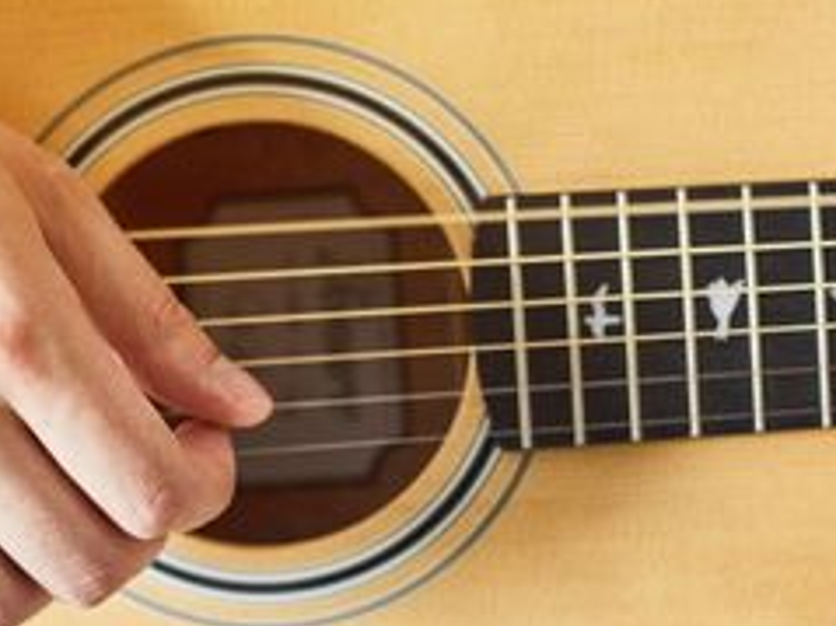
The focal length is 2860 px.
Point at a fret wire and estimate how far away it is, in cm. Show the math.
Pixel: (519, 323)
Edge pixels: (512, 197), (526, 445)
Size in the image = sqrt((526 - 512)^2 + (445 - 197)^2) = 248 px
Real size ≈ 5.8 cm
Depth = focal length * real size / size in the image = 2860 * 5.8 / 248 = 66.9 cm
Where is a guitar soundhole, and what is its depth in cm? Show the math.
Pixel: (309, 313)
Edge pixels: (236, 127), (383, 505)
Size in the image = sqrt((383 - 236)^2 + (505 - 127)^2) = 406 px
Real size ≈ 9.7 cm
Depth = focal length * real size / size in the image = 2860 * 9.7 / 406 = 68.3 cm
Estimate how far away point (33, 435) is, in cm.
61.7
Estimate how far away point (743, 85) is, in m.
0.676
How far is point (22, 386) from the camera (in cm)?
60.2
